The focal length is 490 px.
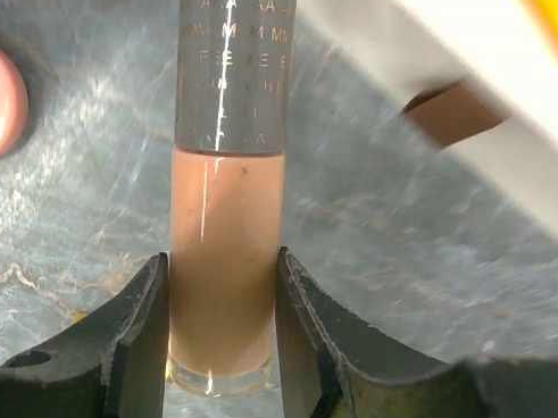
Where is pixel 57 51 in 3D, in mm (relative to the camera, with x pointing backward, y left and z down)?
(-201, 95, -68)

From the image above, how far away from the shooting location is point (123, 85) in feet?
0.68

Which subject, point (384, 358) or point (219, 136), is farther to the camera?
point (219, 136)

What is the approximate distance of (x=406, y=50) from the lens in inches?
6.65

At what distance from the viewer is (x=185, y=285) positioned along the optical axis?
0.421 ft

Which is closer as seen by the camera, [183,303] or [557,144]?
[183,303]

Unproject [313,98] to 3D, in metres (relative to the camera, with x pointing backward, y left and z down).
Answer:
(-0.220, -0.015, -0.049)

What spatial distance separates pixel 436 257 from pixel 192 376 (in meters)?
0.15

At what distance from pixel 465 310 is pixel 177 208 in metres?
0.17

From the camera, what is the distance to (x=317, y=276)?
0.759 feet

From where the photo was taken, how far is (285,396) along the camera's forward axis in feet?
0.39

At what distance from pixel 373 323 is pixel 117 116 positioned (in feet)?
0.50

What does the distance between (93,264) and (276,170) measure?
0.12 meters

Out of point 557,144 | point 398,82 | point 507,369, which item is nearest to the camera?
point 507,369

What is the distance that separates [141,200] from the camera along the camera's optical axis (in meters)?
0.21

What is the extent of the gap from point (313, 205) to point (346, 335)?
14.2 centimetres

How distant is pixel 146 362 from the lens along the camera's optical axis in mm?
92

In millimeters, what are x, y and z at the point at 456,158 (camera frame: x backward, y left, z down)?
(-233, -80, -23)

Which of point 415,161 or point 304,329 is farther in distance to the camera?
point 415,161

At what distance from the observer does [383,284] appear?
0.776 ft

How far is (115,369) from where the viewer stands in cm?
6.8

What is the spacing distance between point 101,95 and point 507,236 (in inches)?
7.76

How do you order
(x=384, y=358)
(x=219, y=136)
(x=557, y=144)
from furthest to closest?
(x=557, y=144), (x=219, y=136), (x=384, y=358)
